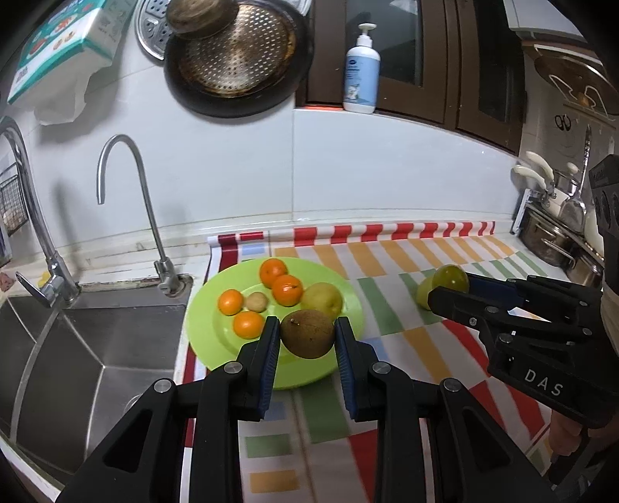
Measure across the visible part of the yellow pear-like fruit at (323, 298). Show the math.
True size ~ 5.1 cm
Opposite edges: (304, 291), (343, 306)
Size in the image = sqrt((343 - 304)**2 + (306 - 291)**2) = 42 px
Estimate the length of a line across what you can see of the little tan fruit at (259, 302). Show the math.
True size ~ 3.0 cm
Opposite edges: (245, 298), (267, 305)
Size in the image = sqrt((267 - 245)**2 + (305 - 298)**2) = 23 px
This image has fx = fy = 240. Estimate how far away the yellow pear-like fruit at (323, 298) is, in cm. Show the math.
Distance from the camera = focal length * true size / size in the image = 240 * 5.1 / 42 = 29.1 cm
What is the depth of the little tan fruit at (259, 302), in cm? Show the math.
Distance from the camera = focal length * true size / size in the image = 240 * 3.0 / 23 = 31.3 cm
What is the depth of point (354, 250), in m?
0.44
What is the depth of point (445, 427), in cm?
5.0
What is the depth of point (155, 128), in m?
0.29
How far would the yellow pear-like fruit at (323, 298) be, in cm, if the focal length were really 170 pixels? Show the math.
Distance from the camera = focal length * true size / size in the image = 170 * 5.1 / 42 = 20.6 cm
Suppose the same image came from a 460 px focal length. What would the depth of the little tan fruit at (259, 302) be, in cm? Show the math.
Distance from the camera = focal length * true size / size in the image = 460 * 3.0 / 23 = 60.0 cm
